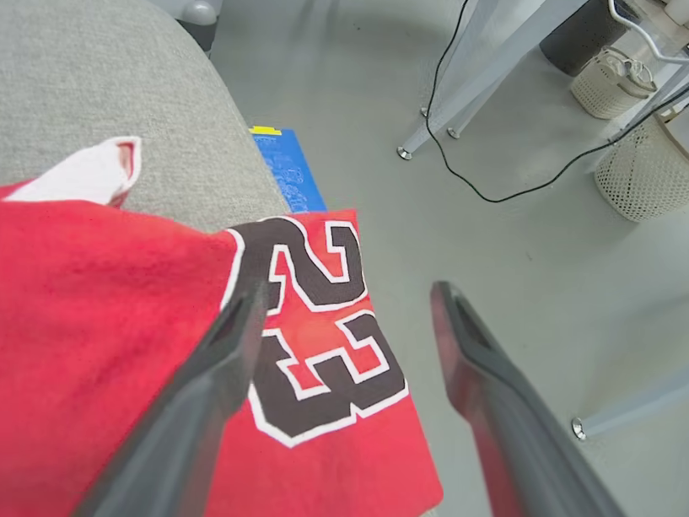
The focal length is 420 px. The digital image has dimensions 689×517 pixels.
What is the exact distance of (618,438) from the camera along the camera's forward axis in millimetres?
1000

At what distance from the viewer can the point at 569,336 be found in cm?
104.7

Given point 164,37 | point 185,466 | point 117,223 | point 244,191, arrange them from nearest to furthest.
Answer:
point 185,466 → point 117,223 → point 244,191 → point 164,37

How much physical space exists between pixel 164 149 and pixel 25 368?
160 mm

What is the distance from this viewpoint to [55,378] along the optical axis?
0.105 meters

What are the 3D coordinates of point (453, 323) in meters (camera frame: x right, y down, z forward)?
(0.024, 0.014, 0.092)

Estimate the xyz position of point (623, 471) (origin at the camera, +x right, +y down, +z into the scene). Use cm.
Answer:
(63.9, 48.7, 94.5)

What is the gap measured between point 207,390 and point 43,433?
5.9 cm

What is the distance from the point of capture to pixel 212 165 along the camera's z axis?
0.818ft

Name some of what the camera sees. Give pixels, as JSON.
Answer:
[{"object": "floor", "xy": [514, 231]}]

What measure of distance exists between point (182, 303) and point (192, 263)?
1.4 centimetres

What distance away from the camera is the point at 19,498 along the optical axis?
96mm

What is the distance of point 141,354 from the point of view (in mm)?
123

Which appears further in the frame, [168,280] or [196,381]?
[168,280]

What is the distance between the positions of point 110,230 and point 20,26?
19.9cm

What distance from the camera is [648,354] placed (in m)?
1.192

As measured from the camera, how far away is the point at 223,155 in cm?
26.2

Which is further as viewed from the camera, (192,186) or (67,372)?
(192,186)
